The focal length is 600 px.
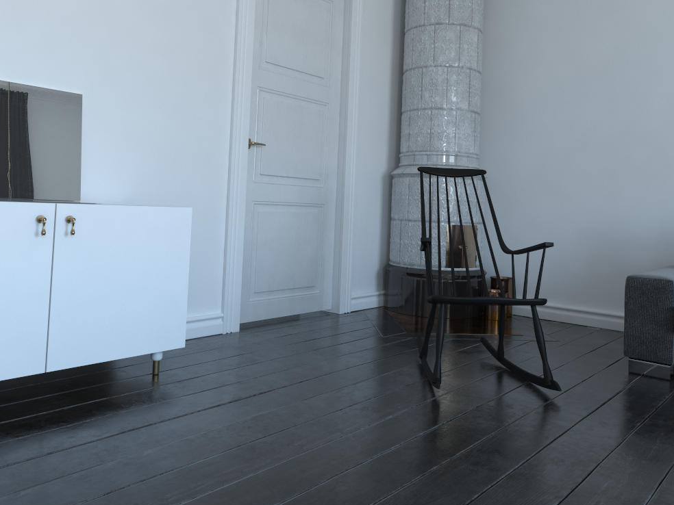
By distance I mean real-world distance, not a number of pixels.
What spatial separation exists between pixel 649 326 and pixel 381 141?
7.72 ft

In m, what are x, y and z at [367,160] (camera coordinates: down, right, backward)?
(-0.69, 0.23, -4.50)

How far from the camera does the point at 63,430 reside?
204cm

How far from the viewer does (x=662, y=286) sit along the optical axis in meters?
2.93

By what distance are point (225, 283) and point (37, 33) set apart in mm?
1636

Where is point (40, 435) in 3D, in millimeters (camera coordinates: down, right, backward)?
(573, -938, -1994)

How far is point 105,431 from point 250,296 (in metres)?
1.79

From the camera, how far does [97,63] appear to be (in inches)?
111

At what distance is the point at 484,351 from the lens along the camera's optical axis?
340 cm

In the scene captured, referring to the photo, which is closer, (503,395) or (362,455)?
(362,455)

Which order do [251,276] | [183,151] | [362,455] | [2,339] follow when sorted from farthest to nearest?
[251,276] → [183,151] → [2,339] → [362,455]

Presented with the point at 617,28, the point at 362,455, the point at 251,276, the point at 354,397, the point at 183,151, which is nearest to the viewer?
the point at 362,455

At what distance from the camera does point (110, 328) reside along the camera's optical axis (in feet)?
7.95

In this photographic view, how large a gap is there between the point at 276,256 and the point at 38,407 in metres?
1.90

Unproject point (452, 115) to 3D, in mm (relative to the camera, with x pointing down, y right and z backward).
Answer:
(-991, 841, -4304)

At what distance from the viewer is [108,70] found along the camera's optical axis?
9.42 ft

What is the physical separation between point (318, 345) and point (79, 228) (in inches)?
60.0

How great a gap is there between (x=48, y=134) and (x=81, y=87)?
0.94ft

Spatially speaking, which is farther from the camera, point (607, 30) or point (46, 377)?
point (607, 30)

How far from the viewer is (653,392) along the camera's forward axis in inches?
108

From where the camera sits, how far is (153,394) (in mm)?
2437

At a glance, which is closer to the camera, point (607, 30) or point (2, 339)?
point (2, 339)

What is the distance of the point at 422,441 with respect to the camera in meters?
2.08
